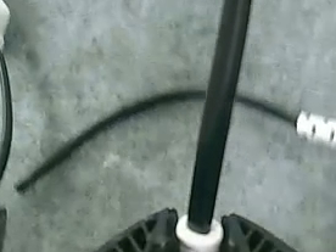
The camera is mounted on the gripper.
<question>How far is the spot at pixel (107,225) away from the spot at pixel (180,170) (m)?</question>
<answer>The distance is about 0.035 m.</answer>
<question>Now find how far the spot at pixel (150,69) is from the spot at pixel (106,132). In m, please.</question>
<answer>About 0.033 m apart.</answer>
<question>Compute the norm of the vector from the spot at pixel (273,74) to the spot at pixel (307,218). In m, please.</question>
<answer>Approximately 0.063 m.</answer>
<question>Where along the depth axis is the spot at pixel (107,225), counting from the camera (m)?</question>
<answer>Roughly 0.217 m from the viewpoint.</answer>
